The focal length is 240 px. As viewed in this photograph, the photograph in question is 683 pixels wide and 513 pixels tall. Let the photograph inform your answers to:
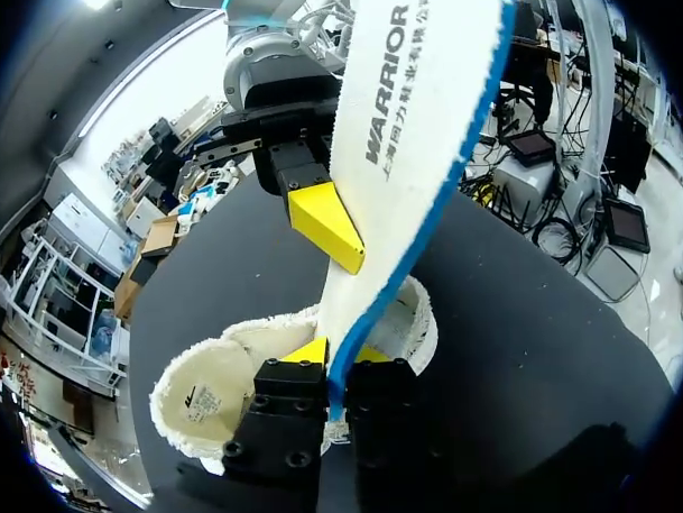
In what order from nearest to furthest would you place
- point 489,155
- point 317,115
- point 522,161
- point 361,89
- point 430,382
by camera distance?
1. point 361,89
2. point 317,115
3. point 430,382
4. point 522,161
5. point 489,155

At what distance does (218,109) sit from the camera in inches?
126.65

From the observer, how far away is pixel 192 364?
0.10 m

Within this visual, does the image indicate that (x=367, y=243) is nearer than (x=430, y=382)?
Yes

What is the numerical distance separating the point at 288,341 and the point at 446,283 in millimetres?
141

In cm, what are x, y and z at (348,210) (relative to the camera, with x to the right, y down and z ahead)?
(0.3, -1.8, 9.4)

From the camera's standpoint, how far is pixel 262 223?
359mm

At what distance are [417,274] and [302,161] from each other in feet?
0.49

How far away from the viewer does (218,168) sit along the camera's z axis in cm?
116.5

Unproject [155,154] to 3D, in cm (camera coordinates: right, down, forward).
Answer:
(-244.8, -134.0, 218.5)

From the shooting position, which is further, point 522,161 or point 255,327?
point 522,161

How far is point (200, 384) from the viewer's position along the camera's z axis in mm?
98

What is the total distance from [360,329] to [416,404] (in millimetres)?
33

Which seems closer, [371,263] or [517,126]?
[371,263]

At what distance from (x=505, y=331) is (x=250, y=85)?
0.25m

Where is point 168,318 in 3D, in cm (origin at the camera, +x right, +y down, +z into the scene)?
(-32.2, 11.7, 34.7)

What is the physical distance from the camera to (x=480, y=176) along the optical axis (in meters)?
1.15

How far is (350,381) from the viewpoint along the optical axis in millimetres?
79

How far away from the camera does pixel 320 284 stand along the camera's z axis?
0.25 meters

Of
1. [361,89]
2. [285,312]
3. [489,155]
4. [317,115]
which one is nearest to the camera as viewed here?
[361,89]

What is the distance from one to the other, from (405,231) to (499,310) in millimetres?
160

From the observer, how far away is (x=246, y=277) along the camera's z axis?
0.31m

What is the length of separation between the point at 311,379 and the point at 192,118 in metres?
4.70
